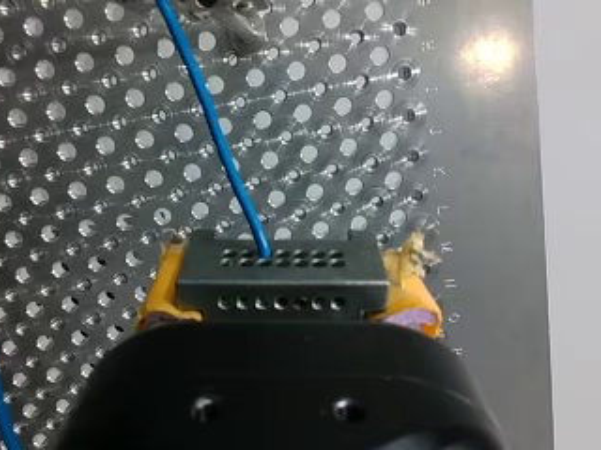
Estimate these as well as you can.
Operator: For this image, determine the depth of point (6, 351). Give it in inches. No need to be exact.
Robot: 12 in.
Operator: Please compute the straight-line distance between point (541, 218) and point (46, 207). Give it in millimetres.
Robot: 269 mm.
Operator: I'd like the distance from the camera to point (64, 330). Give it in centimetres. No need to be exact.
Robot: 31 cm.
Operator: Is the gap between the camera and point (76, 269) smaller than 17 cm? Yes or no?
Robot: No.
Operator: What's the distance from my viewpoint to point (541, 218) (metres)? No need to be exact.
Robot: 0.32 m.
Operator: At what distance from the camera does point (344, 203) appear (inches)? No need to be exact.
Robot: 13 in.
